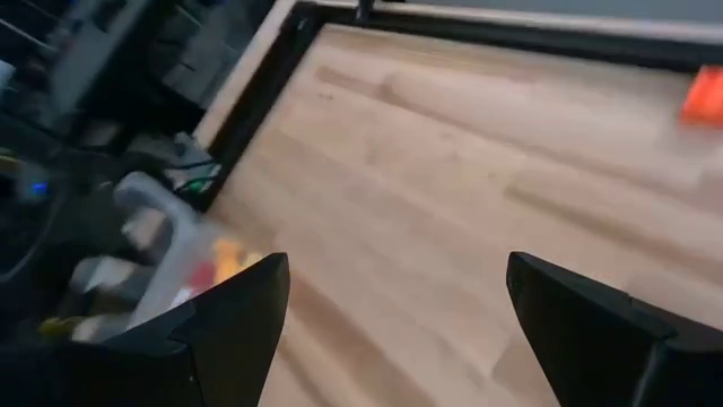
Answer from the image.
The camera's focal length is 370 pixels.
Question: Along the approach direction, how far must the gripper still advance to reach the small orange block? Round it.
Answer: 0.16 m

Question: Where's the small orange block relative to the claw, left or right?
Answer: Right

